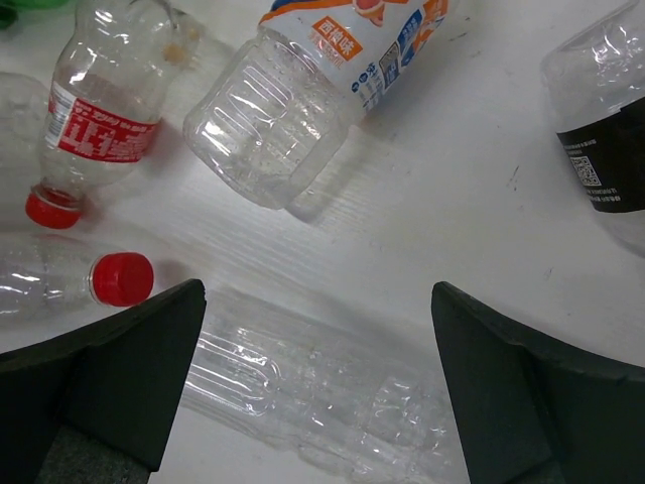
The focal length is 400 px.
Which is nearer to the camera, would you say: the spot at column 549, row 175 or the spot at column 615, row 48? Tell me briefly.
Going with the spot at column 615, row 48.
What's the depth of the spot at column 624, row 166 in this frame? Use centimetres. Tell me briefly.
Looks like 16.0 cm.
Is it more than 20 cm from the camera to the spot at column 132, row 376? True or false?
false
